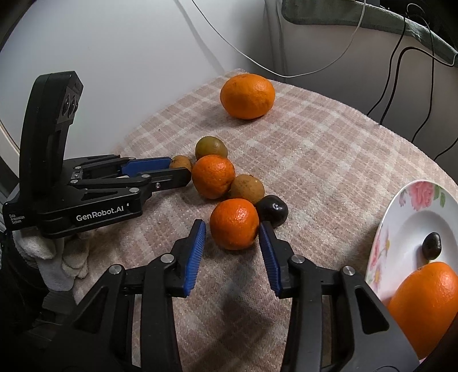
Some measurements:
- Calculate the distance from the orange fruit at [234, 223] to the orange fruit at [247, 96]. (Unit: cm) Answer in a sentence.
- My estimate is 15.0 cm.
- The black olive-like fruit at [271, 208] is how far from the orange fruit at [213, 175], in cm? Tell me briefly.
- Roughly 5.3 cm.
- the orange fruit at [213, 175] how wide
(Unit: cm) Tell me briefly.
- 3.5 cm wide.
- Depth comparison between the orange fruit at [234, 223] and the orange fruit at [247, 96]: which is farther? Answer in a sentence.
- The orange fruit at [247, 96] is further.
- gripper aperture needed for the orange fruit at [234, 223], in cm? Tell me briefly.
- About 3.4 cm across.
